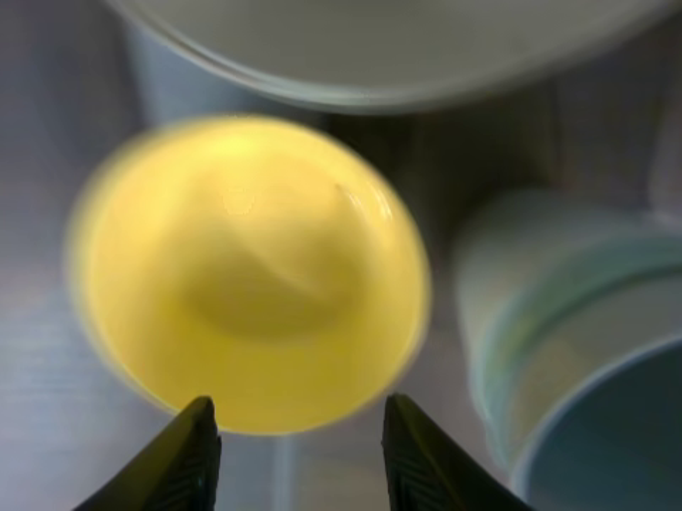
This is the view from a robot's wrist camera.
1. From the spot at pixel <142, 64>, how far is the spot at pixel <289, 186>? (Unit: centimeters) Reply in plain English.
The distance of the spot at pixel <142, 64> from the spot at pixel <289, 186> is about 7.9 centimetres.
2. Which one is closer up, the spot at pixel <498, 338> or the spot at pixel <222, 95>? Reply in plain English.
Of the spot at pixel <498, 338> and the spot at pixel <222, 95>, the camera is closer to the spot at pixel <498, 338>.
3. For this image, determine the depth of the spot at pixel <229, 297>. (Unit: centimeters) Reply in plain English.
The spot at pixel <229, 297> is at a depth of 20.8 centimetres.
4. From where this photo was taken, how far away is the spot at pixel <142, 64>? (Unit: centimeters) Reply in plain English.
The distance between the camera and the spot at pixel <142, 64> comes out to 18.6 centimetres.
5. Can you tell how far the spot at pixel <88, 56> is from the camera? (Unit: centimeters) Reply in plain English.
The distance between the camera and the spot at pixel <88, 56> comes out to 18.5 centimetres.
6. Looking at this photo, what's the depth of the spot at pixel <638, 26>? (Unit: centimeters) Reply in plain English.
From where the picture was taken, the spot at pixel <638, 26> is about 18.1 centimetres away.
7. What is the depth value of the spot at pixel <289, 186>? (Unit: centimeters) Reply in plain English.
The spot at pixel <289, 186> lies at roughly 19.8 centimetres from the camera.
